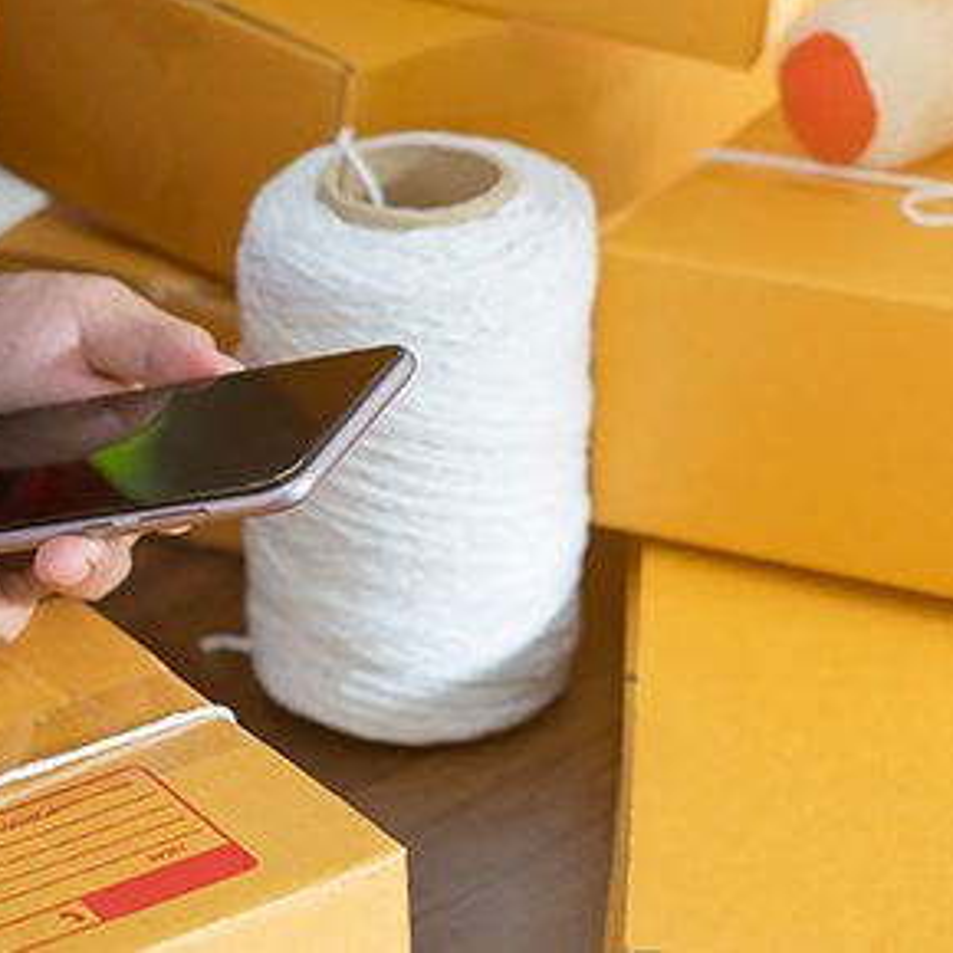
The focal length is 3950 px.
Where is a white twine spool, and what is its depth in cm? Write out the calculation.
Location: (448, 458)
Edge pixels: (422, 741), (435, 136)
Apparent span = √((435 - 422)² + (741 - 136)²) = 605 px
True span ≈ 15.3 cm
Depth = focal length · true span / apparent span = 3950 · 15.3 / 605 = 99.9 cm
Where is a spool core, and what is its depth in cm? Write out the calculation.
Location: (415, 185)
Edge pixels: (320, 188), (514, 185)
Apparent span = √((514 - 320)² + (188 - 185)²) = 194 px
True span ≈ 5.0 cm
Depth = focal length · true span / apparent span = 3950 · 5.0 / 194 = 101.8 cm
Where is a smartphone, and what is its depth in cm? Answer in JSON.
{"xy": [142, 458], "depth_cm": 94.4}
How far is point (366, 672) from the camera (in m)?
1.01
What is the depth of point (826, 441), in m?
1.01
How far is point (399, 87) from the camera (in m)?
1.07
